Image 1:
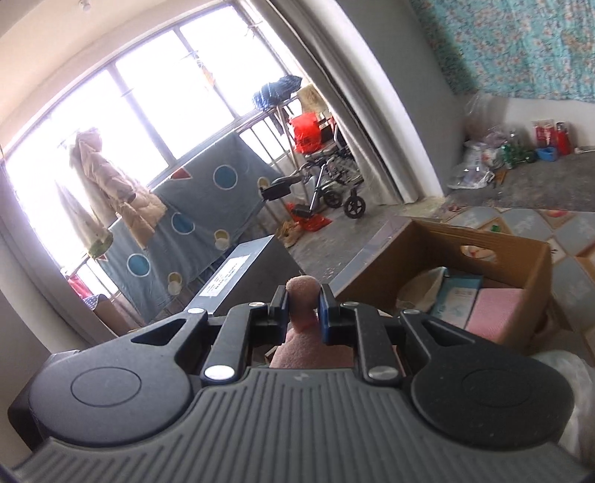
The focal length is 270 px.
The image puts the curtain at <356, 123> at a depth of 1.7 m.
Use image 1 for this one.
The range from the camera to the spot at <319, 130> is 2.2 m.
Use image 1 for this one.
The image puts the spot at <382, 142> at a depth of 1.7 m.
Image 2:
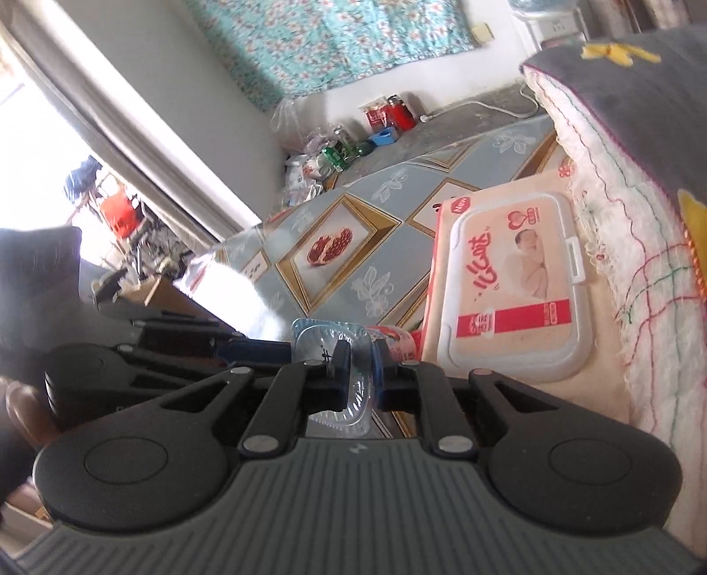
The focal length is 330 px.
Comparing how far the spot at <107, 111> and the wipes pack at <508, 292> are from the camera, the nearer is the wipes pack at <508, 292>.
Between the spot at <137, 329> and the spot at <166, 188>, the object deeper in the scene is the spot at <166, 188>.
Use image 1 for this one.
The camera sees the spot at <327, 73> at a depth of 1.5 m.
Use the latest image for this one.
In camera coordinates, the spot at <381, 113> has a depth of 1.6 m.
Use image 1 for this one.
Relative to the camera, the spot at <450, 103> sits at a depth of 1.6 m.
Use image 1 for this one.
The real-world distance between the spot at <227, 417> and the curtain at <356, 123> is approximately 1.8 m.
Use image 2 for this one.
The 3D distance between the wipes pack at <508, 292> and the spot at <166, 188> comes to 1.8 m.
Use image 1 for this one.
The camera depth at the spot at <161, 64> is 2.2 m.
